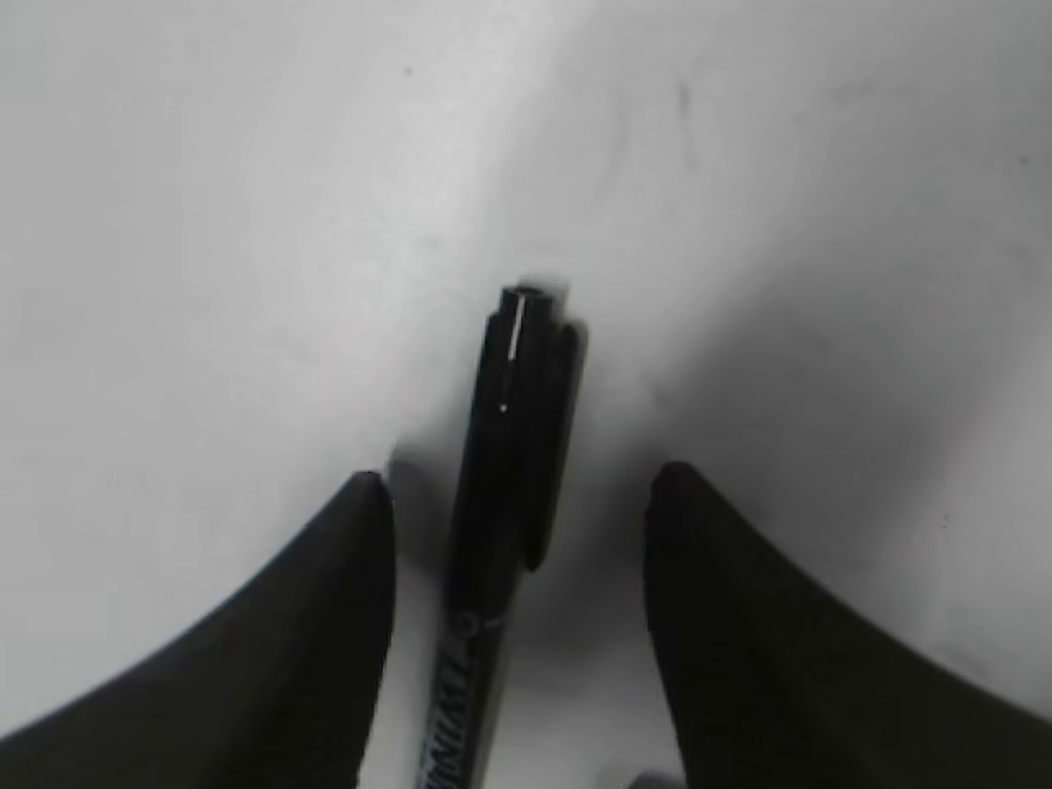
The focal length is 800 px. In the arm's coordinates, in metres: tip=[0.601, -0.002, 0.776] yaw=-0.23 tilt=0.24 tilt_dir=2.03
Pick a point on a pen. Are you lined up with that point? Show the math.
Pen: at (523, 413)
Spot straight below the gripper: (521, 534)
Gap right in the picture ≈ 0.002 m
Gap up in the picture ≈ 0.023 m
Picture right, in the arm's axes = (cos(yaw), sin(yaw)) = (cos(-0.23), sin(-0.23)) = (0.974, -0.228)
Picture up, in the arm's axes = (-sin(yaw), cos(yaw)) = (0.228, 0.974)
Move = gap right × picture right + gap up × picture up = 0.002 × (0.974, -0.228) + 0.023 × (0.228, 0.974) = (0.007, 0.022) m
Goal = tip + move = (0.601, -0.002) + (0.007, 0.022) = (0.608, 0.020) m
Distance to move = √(0.007² + 0.022²) = 0.023 m
Lined up (within 0.02 m)? 0.023 ≥ 0.02, so no
